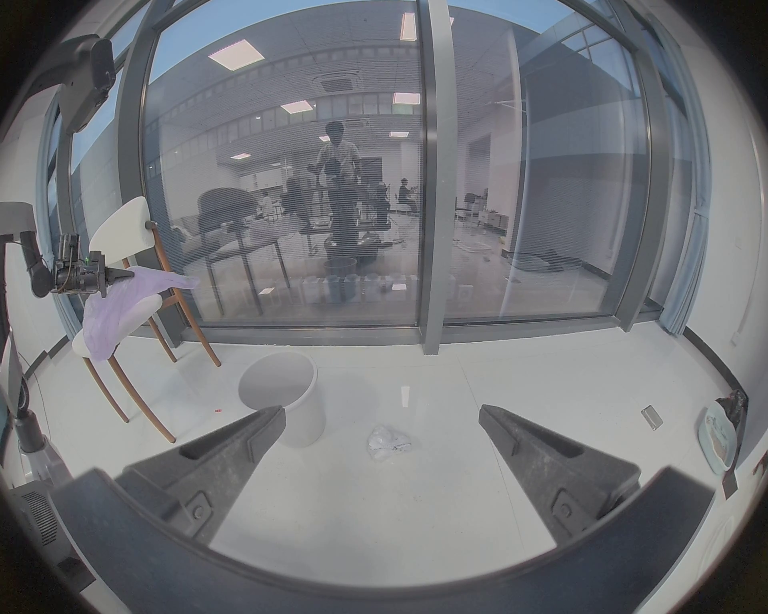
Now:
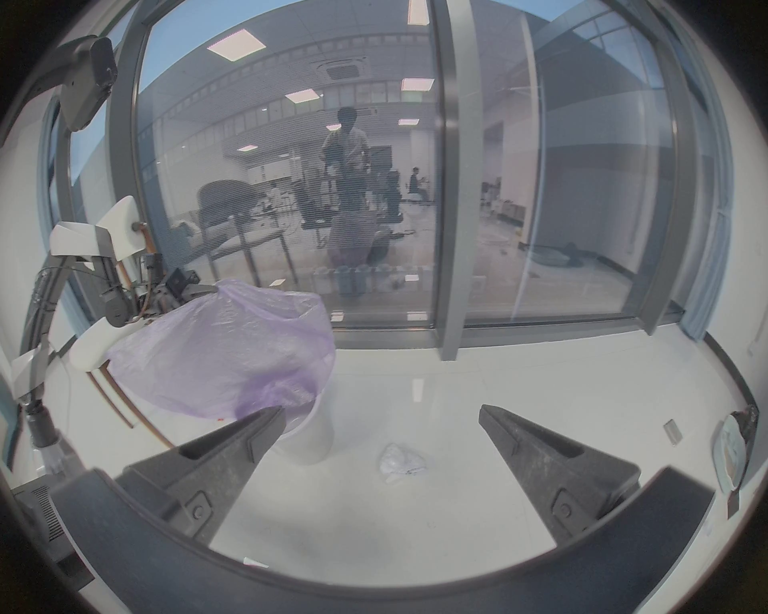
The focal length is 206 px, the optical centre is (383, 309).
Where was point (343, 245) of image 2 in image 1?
[338, 253]
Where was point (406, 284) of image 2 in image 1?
[394, 292]
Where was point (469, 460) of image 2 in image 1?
[454, 441]
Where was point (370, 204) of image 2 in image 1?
[360, 214]
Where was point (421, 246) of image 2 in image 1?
[409, 255]
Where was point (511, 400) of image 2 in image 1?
[491, 390]
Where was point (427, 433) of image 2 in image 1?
[416, 419]
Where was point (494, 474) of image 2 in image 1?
[478, 453]
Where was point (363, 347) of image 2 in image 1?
[356, 346]
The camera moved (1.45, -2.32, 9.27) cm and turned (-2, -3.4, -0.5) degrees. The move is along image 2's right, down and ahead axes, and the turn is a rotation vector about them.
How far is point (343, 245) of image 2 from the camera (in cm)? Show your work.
Same point in image 1: (338, 253)
Lens distortion: small
Corrected for the turn = (338, 253) rotated by (2, 3.4, 0.5) degrees = (351, 246)
Parallax in x = 351 − 343 = 8 px, too small to triangulate
Depth by eye ≈ 73.1 cm
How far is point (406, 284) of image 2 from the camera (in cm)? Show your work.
Same point in image 1: (394, 292)
Lens distortion: small
Corrected for the turn = (394, 292) rotated by (2, 3.4, 0.5) degrees = (407, 285)
Parallax in x = 407 − 406 = 1 px, too small to triangulate
Depth by eye ≈ 81.7 cm
